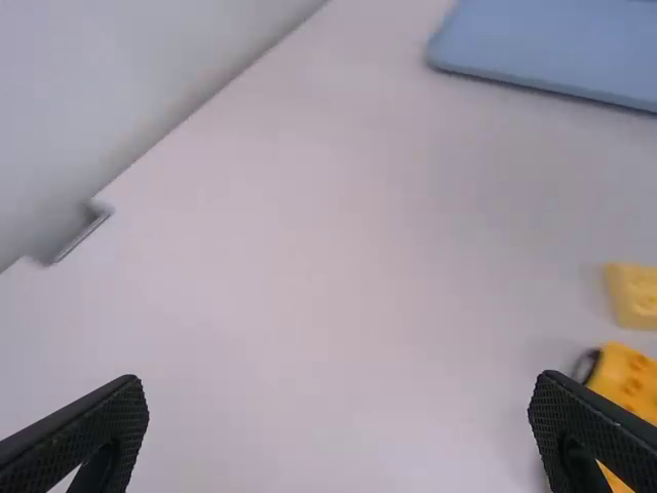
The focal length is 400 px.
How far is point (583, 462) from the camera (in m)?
0.08
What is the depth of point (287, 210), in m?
0.33
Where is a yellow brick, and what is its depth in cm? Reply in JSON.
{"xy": [630, 281], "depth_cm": 25.1}
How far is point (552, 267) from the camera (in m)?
0.28
